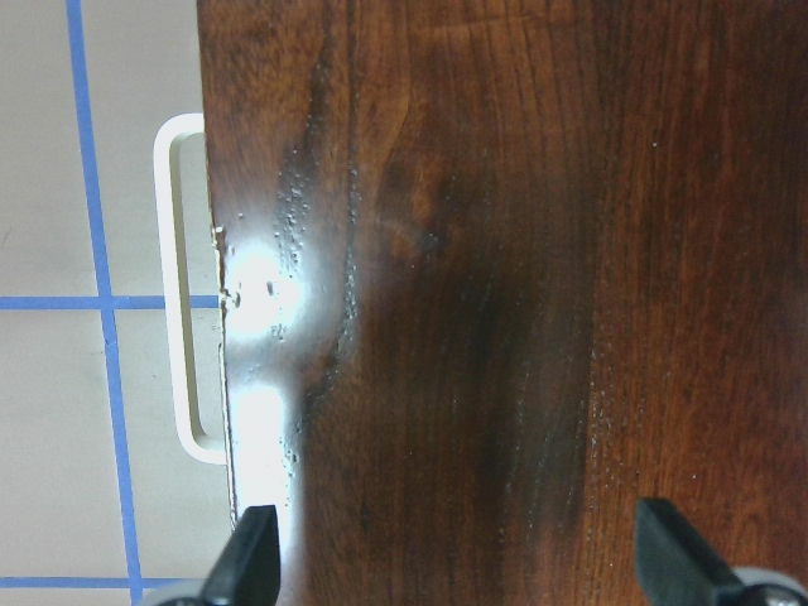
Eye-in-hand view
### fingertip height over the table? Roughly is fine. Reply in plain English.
The tips are 80 millimetres up.

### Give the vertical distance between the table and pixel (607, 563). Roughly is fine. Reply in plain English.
It's 0 millimetres up.

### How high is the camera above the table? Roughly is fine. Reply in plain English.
The camera is at 226 millimetres.

